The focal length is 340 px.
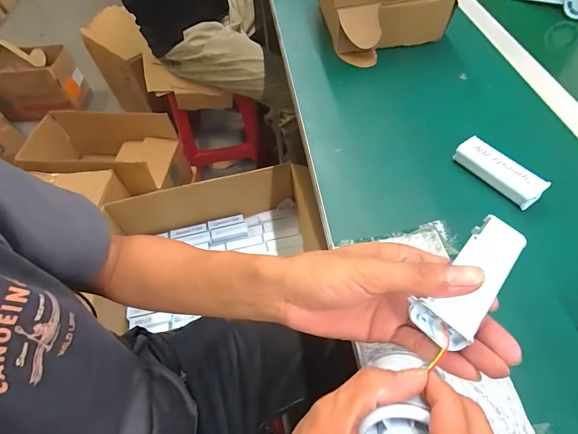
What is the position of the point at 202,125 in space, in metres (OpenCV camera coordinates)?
(-0.417, -0.442, 1.630)

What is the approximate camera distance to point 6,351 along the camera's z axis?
0.744ft

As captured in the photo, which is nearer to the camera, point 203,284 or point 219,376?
point 203,284

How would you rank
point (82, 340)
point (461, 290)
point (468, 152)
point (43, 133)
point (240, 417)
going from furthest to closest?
point (43, 133)
point (240, 417)
point (468, 152)
point (82, 340)
point (461, 290)

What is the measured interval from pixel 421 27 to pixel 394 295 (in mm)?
502

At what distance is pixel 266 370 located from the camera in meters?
0.531

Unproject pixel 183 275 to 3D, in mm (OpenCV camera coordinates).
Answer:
(-98, 55, 315)

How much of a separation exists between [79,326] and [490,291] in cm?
32.8

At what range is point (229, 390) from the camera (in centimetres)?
50.6

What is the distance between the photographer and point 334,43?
0.580 m

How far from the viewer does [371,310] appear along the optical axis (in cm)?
25.3

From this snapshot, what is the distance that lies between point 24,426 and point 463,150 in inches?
19.42

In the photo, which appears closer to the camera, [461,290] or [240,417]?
[461,290]

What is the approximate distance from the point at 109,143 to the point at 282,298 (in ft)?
3.517

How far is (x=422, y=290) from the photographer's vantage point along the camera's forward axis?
0.680 ft

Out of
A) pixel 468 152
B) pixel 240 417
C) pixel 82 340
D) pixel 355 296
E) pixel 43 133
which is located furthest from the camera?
pixel 43 133

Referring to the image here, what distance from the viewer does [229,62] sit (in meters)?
0.940

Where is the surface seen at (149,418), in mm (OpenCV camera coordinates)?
(-156, 226, 379)

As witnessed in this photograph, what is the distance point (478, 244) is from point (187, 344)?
17.97 inches

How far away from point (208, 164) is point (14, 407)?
1.210 m

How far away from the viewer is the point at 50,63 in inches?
62.44

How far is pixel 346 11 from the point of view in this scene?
0.520 m
